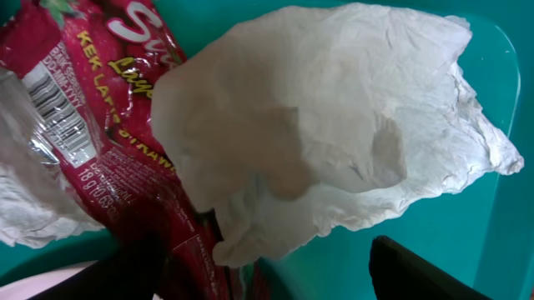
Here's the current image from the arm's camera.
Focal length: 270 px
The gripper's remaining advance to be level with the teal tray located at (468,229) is 3.5 cm.
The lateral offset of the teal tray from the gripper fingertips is 10.3 cm right.
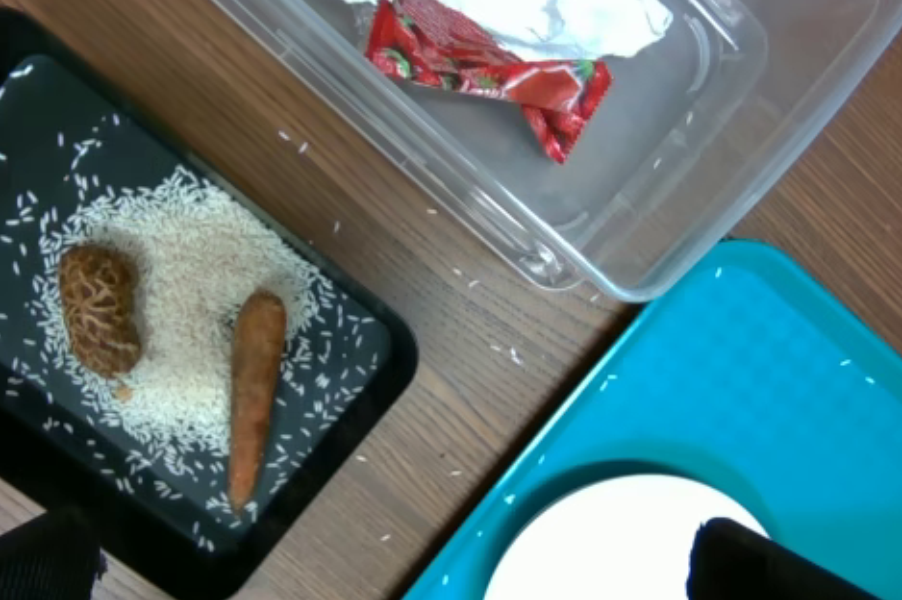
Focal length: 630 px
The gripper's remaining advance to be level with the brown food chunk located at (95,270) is 21.7 cm.
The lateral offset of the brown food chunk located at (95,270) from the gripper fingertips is 14.8 cm left.
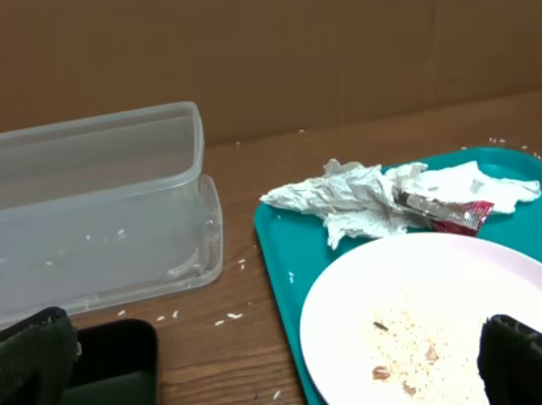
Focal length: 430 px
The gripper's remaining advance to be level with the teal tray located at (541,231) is 23.9 cm.
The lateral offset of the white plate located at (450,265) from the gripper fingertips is 13.2 cm right.
